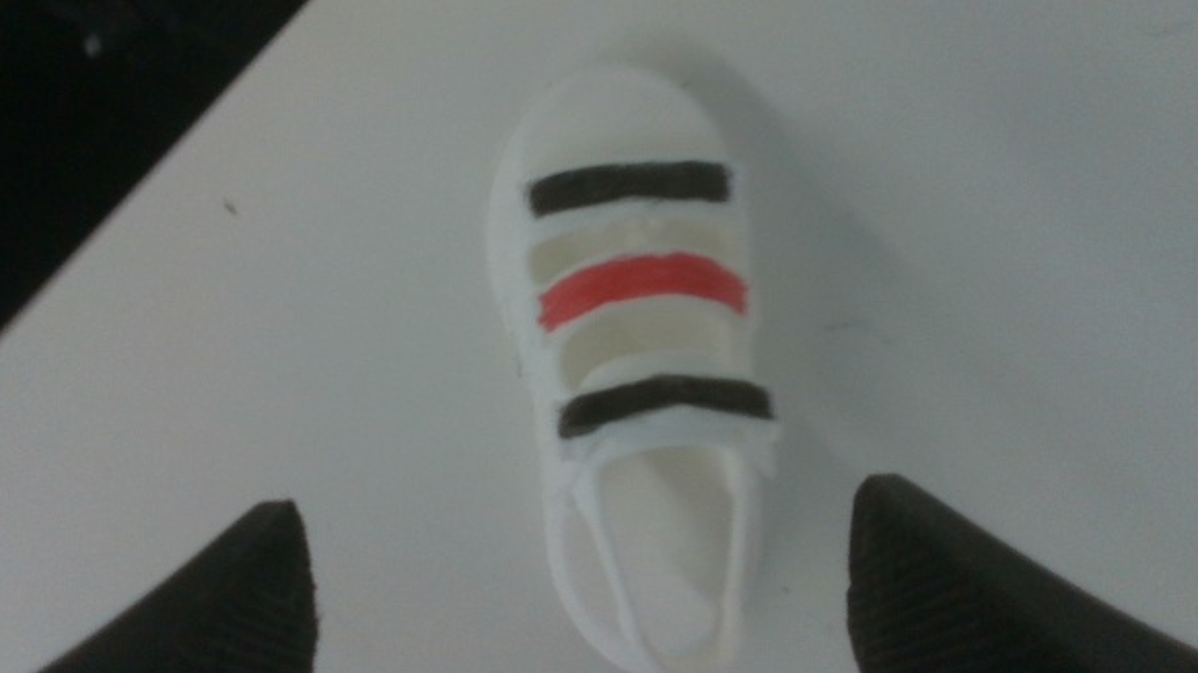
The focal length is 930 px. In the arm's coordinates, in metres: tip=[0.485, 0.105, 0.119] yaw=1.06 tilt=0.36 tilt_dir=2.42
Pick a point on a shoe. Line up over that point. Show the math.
Shoe: at (635, 377)
Where the gripper would land: (558, 451)
Gap right in the image: about 0.015 m
Gap up in the image: about 0.016 m
Image right, in the arm's axes = (cos(yaw), sin(yaw)) = (cos(1.06), sin(1.06)) = (0.489, 0.872)
Image up, in the arm's axes = (-sin(yaw), cos(yaw)) = (-0.872, 0.489)
Move = gap right * image right + gap up * image up = 0.015 * (0.489, 0.872) + 0.016 * (-0.872, 0.489) = (-0.007, 0.021) m
Goal = tip + move = (0.485, 0.105) + (-0.007, 0.021) = (0.478, 0.126) m
Distance to move = sqrt((-0.007)^2 + 0.021^2) = 0.022 m
Lined up before moving (within 0.02 m)? 0.022 >= 0.02, so no
